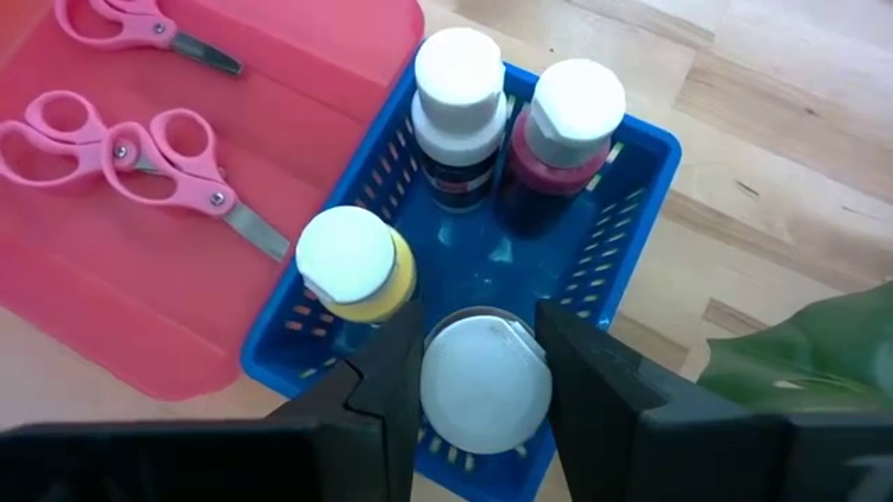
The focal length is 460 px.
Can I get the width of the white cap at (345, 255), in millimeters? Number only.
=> 27
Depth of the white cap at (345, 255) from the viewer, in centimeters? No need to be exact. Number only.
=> 12
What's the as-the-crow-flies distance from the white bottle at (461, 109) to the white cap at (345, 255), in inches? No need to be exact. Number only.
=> 2
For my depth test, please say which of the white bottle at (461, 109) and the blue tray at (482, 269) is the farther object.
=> blue tray
